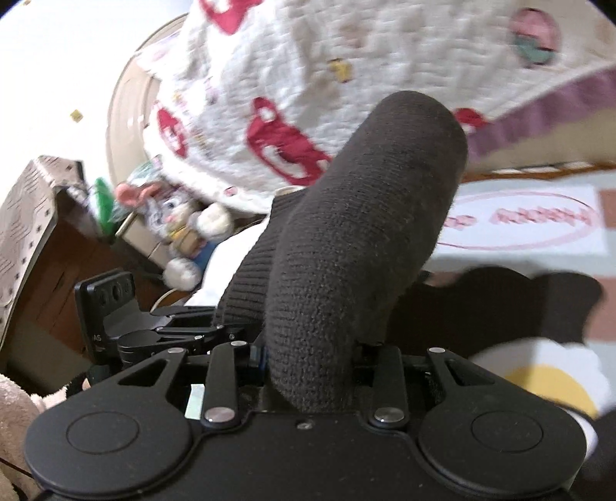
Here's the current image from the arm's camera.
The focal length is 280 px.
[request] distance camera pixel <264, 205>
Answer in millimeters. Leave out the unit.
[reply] 852
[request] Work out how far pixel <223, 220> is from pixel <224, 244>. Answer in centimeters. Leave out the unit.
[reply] 17.0
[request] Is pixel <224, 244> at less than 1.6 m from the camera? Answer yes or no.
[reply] yes
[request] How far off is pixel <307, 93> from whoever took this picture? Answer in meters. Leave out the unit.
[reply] 0.430
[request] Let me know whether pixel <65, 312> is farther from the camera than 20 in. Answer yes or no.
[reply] yes
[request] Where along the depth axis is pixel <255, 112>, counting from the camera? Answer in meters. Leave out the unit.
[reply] 0.538
